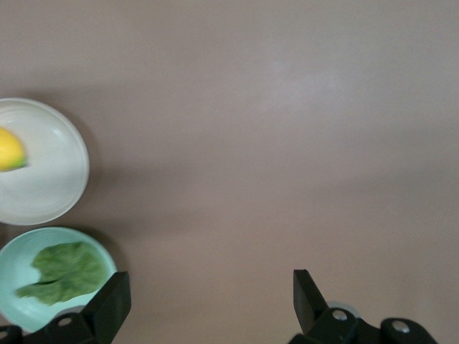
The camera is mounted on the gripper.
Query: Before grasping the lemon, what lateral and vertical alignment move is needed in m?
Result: left 0.325, then up 0.067
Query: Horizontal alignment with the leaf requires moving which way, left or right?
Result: left
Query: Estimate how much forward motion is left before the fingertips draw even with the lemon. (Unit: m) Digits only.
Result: 0.273
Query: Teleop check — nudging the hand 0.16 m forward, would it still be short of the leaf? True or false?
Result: true
